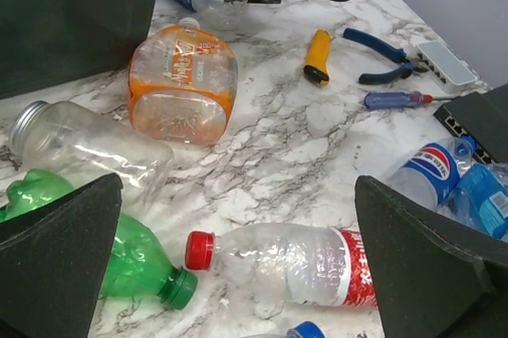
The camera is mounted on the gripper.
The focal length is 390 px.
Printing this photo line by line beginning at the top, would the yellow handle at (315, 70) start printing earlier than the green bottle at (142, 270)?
Yes.
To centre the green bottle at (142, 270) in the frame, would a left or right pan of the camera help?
Left.
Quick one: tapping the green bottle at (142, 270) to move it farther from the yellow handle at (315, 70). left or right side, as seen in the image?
Right.
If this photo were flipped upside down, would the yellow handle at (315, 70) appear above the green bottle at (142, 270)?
No.
